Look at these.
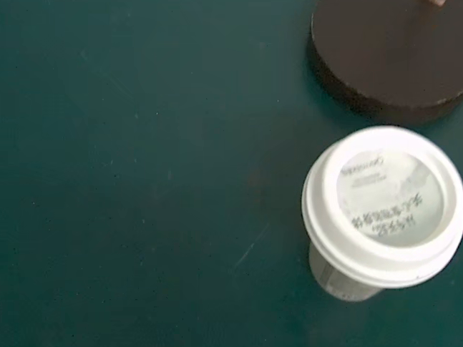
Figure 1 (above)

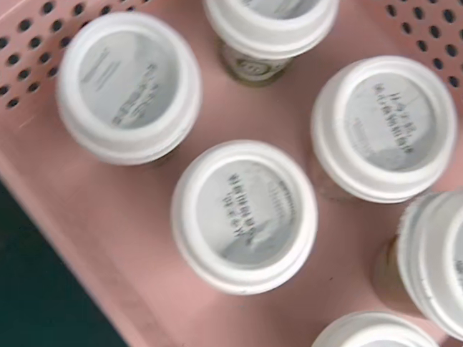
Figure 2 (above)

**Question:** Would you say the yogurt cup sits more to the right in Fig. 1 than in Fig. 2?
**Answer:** yes

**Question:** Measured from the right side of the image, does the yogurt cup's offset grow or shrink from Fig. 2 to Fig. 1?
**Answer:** shrink

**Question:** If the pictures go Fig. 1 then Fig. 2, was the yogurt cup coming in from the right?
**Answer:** yes

